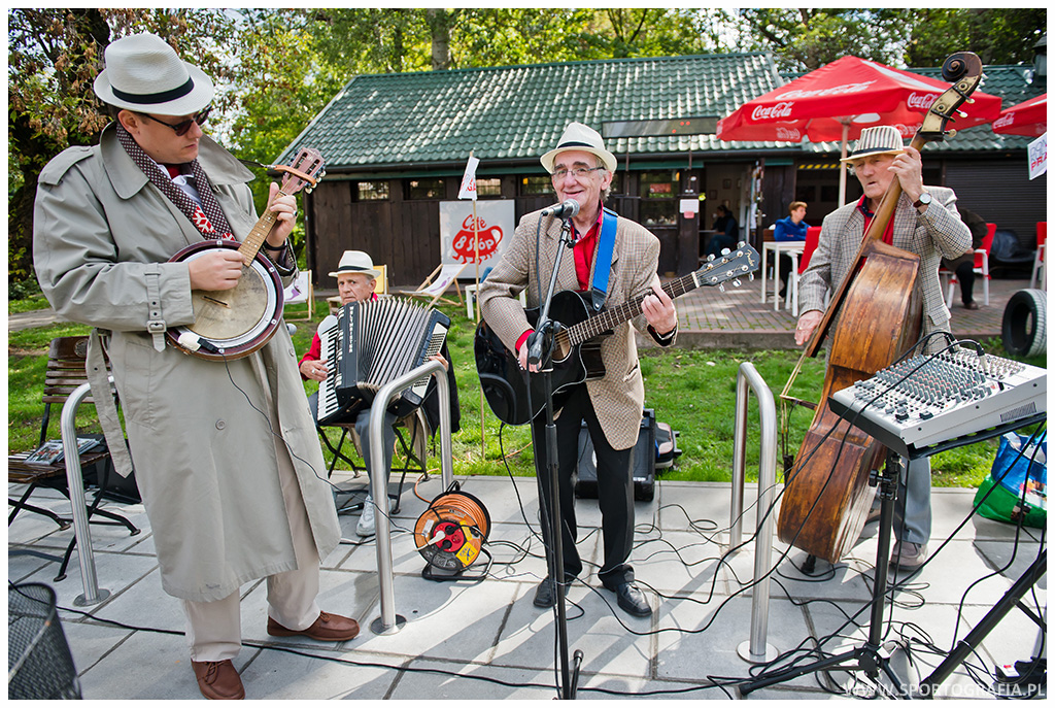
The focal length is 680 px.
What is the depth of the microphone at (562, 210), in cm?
242.0
